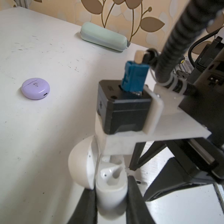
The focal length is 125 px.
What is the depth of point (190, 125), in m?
0.108
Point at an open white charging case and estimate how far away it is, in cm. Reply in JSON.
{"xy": [81, 164], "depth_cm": 7.9}
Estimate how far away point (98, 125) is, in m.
0.085
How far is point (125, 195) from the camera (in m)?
0.075
